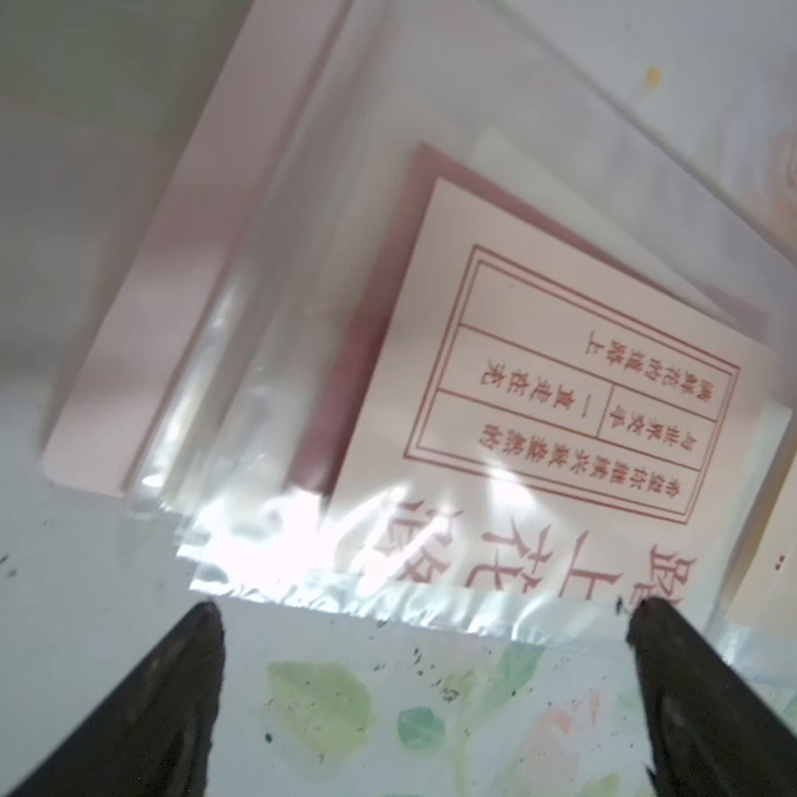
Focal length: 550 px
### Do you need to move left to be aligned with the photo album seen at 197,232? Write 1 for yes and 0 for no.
1

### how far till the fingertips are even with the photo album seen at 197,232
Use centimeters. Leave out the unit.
6.1

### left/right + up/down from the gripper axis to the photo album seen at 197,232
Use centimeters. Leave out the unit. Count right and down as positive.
[-5.6, -4.8]

